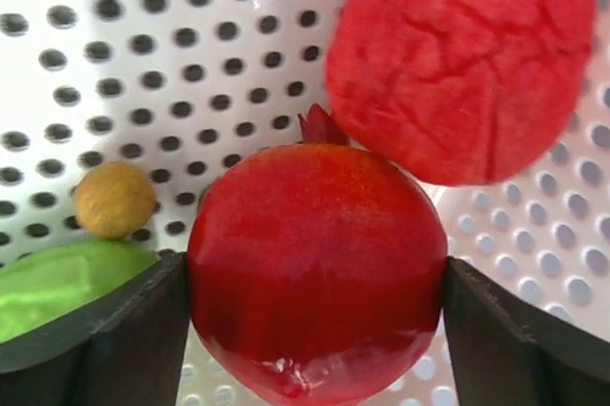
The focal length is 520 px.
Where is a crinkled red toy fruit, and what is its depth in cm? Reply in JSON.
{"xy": [466, 36], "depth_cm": 10.7}
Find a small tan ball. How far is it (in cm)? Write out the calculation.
Position in the image: (113, 199)
Edges: (78, 224), (147, 178)
Size in the image = sqrt((147 - 78)**2 + (224 - 178)**2) = 83 px
Actual size ~ 2.4 cm
Distance from the camera = focal length * actual size / size in the image = 520 * 2.4 / 83 = 15.0 cm
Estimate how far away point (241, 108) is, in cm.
16.4
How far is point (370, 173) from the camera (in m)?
0.127
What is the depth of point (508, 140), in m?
0.117
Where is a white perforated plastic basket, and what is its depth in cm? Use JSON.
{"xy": [33, 17], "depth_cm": 13.4}
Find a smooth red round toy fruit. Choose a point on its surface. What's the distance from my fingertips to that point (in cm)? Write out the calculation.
Where the fingertips would meet: at (318, 266), depth ~ 14.9 cm
Smooth red round toy fruit: at (316, 322), depth ~ 12.0 cm
Forward = object depth - fingertip depth = 12.0 - 14.9 = -2.9 cm
Right of the fingertips ~ 0.0 cm
Down from the fingertips ~ 1.0 cm
Distance = sqrt(forward**2 + right**2 + down**2) = sqrt((-2.9)**2 + 0.0**2 + 1.0**2) = 3.1 cm
